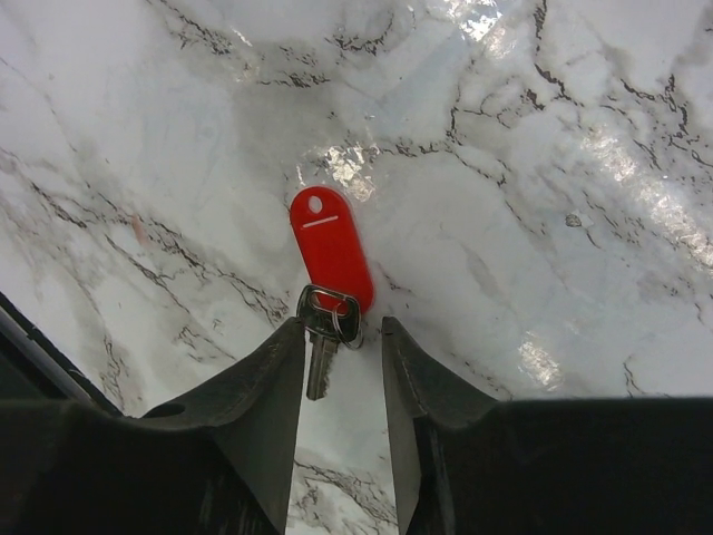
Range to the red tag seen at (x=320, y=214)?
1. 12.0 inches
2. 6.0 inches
2. 6.0 inches
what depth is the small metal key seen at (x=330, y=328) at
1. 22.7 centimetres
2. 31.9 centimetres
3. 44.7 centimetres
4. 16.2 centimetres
4. 16.2 centimetres
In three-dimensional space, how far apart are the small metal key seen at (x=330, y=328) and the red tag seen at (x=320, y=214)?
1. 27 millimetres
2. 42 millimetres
2. 42 millimetres
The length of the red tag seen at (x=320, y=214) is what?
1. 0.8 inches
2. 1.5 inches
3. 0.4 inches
2. 1.5 inches
